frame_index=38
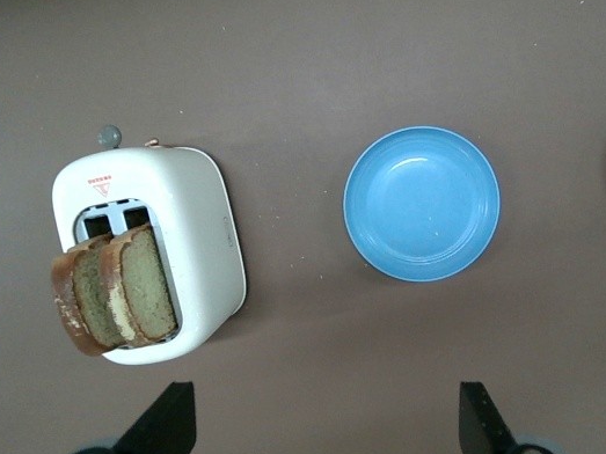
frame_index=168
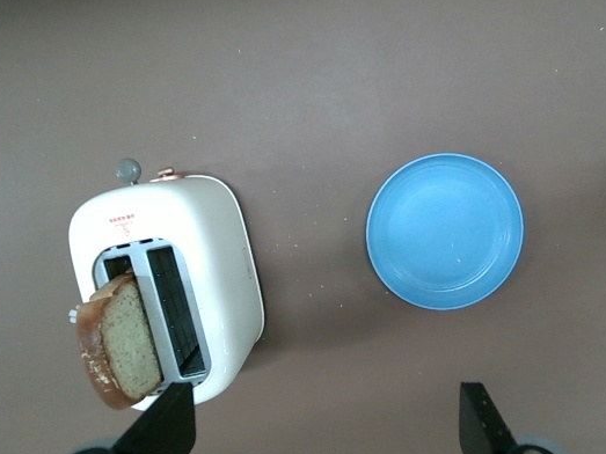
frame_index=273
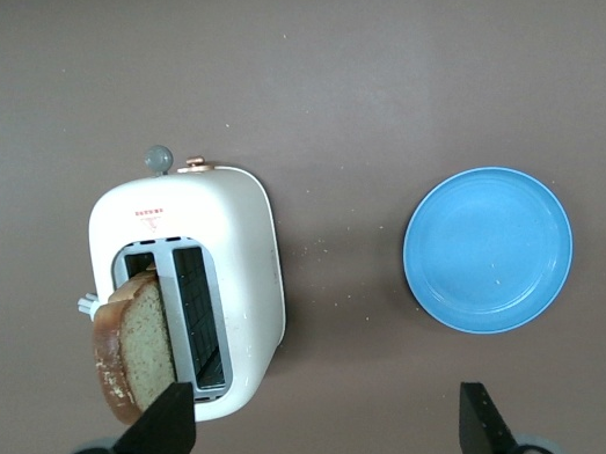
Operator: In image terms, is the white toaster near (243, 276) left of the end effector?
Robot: Yes
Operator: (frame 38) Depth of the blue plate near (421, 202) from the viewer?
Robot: Depth: 590 mm.
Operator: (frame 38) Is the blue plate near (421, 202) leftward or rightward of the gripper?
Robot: Right, no doubt.
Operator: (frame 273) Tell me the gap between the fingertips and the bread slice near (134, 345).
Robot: Around 238 mm to the bread slice near (134, 345).
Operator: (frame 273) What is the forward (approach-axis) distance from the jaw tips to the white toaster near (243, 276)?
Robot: Close to 226 mm.
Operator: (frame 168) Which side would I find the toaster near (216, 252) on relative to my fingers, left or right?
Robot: Left, as far as I can tell.
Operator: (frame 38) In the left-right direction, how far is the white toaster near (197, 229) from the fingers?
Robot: It's 159 mm to the left.
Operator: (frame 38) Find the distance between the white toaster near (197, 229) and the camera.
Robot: Its depth is about 475 mm.
